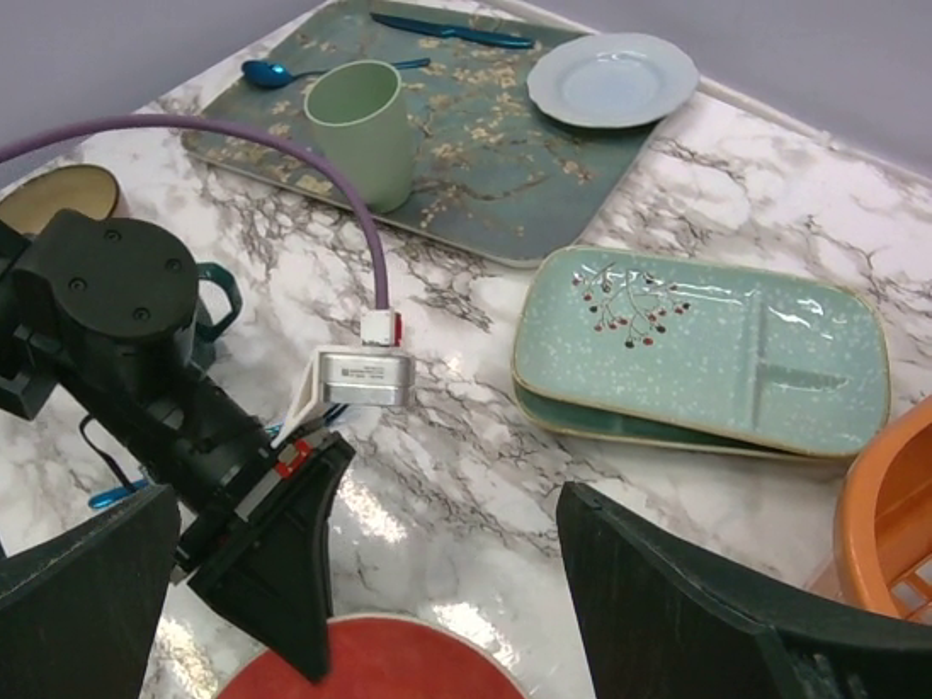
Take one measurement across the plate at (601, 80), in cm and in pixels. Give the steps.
True size: about 15.0 cm
Edges: (528, 80), (698, 80)
Size in pixels = 698 - 528 = 170 px
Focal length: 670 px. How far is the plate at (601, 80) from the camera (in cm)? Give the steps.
Depth = focal length * true size / size in pixels = 670 * 15.0 / 170 = 59.1 cm
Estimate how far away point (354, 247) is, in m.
0.583
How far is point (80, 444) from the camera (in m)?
0.519
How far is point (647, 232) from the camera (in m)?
0.531
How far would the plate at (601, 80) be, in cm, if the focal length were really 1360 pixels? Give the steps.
Depth = focal length * true size / size in pixels = 1360 * 15.0 / 170 = 120.0 cm
